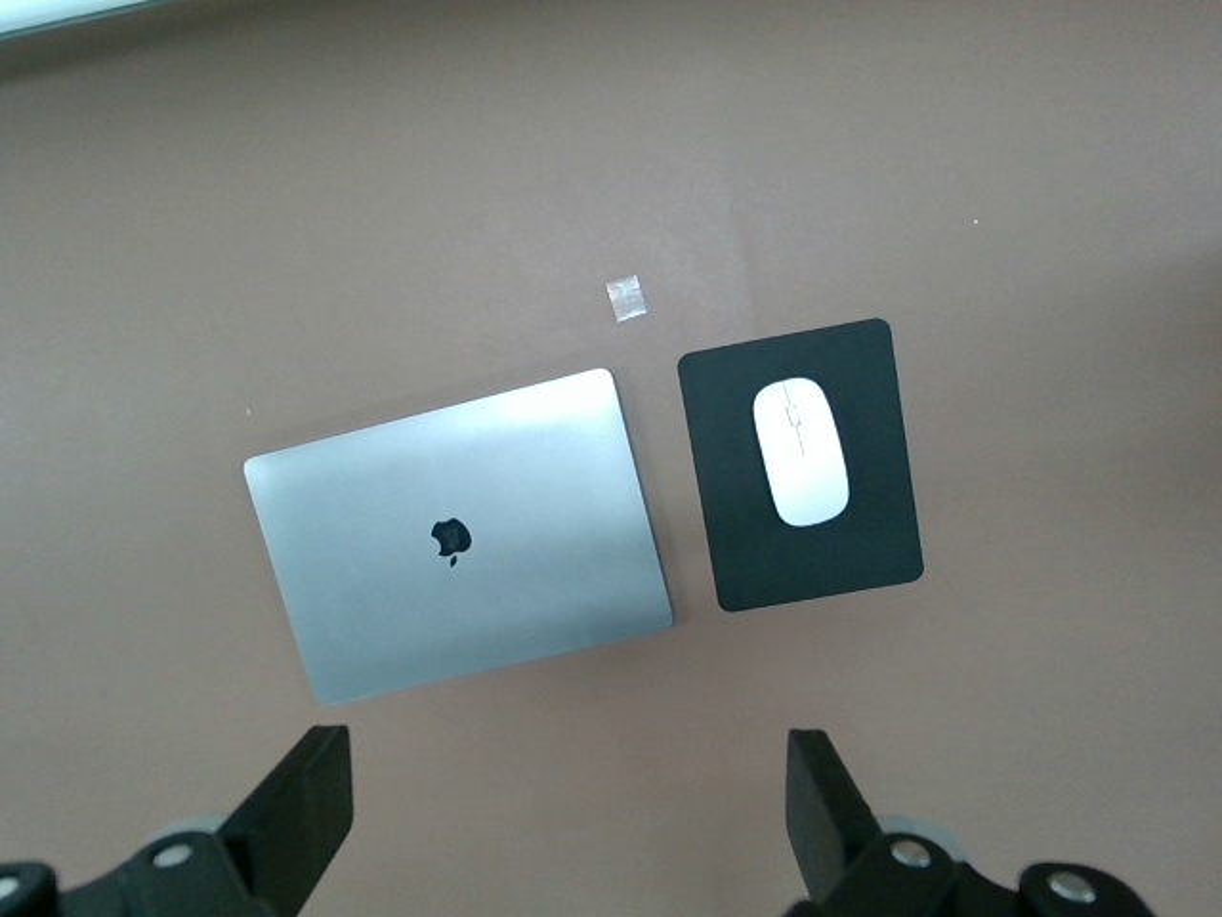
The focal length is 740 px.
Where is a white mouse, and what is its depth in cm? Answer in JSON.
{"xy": [795, 425], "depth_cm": 55.6}
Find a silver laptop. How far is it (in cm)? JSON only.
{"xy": [464, 539], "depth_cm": 57.9}
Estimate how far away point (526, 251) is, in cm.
55.9
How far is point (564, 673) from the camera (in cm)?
60.3
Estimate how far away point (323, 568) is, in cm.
58.8
